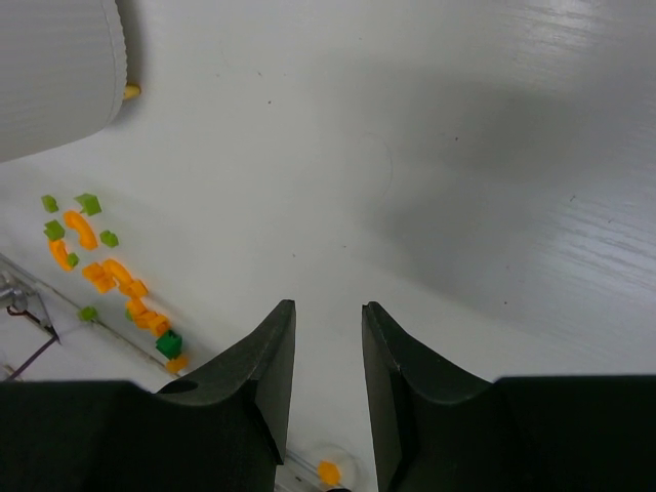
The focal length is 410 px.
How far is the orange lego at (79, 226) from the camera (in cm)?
39.2
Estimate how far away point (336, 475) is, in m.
0.362
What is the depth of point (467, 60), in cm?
15.7
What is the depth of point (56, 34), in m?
0.195
